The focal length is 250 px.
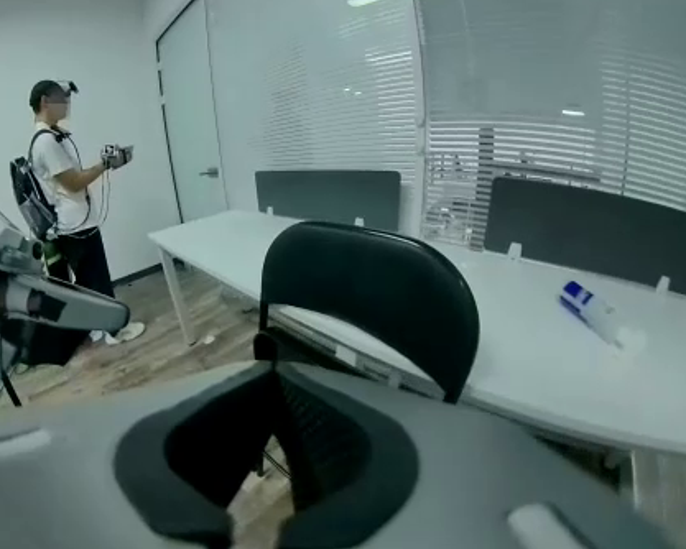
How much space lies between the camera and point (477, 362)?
16.60 inches

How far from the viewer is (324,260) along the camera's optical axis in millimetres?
436

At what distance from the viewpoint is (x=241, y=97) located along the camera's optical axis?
108.6 centimetres

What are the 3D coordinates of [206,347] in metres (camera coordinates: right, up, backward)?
(-0.826, -0.484, -1.371)

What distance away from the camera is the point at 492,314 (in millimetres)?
535

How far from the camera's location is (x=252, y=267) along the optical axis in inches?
28.84

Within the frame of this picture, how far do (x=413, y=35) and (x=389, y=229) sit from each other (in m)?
0.70

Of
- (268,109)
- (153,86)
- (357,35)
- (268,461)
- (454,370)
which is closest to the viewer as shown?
(454,370)

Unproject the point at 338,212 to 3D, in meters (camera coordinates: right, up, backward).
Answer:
(-0.016, 0.262, -1.048)

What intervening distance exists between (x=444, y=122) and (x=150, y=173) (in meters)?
2.36

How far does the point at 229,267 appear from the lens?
732mm

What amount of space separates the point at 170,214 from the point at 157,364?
1.54 meters

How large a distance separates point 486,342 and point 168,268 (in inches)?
54.27

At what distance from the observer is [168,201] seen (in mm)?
1928

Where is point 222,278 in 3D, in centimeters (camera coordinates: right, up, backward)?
(-35.6, -1.9, -68.3)

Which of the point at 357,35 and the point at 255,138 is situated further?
the point at 255,138

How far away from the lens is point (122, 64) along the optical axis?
1136mm

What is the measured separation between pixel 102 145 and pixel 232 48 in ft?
4.90

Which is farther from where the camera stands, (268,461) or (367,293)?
(268,461)

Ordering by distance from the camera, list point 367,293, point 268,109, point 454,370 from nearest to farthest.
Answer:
point 454,370
point 367,293
point 268,109

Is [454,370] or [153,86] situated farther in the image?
[153,86]

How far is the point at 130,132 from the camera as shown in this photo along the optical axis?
143.1 centimetres

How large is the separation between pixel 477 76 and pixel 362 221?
0.65m
